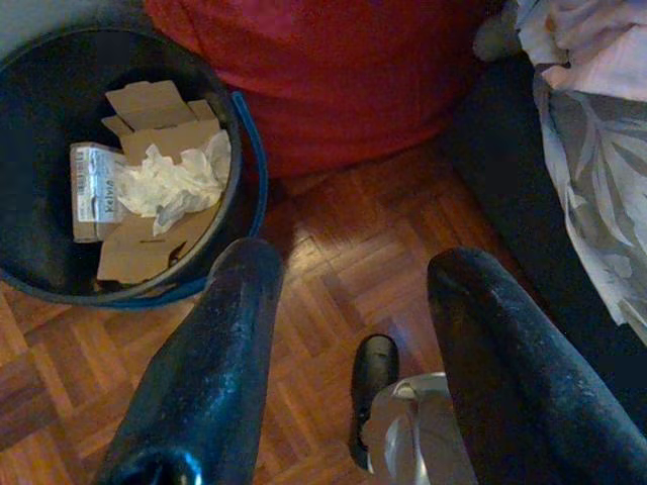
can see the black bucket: yes
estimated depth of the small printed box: 54 cm
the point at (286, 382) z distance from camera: 64 cm
